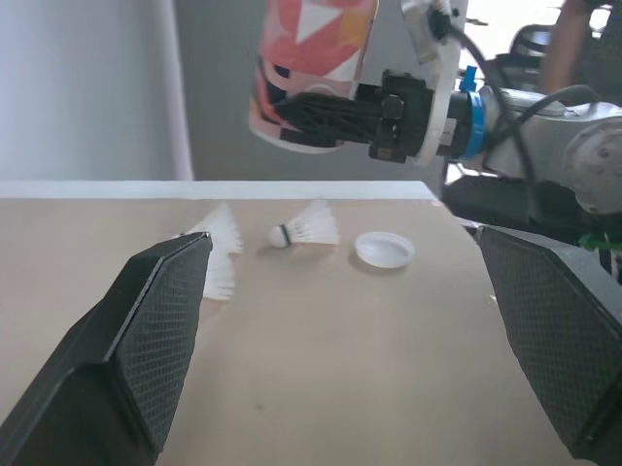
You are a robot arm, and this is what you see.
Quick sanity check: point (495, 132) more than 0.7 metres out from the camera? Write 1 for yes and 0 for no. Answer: 0
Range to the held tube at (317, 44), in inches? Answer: About 10.2 inches.
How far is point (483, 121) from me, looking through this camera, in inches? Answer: About 10.8 inches.
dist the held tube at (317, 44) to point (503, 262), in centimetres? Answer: About 22.2 centimetres.
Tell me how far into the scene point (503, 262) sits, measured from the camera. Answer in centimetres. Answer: About 8.7 centimetres.
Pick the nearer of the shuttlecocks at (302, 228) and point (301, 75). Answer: Point (301, 75).
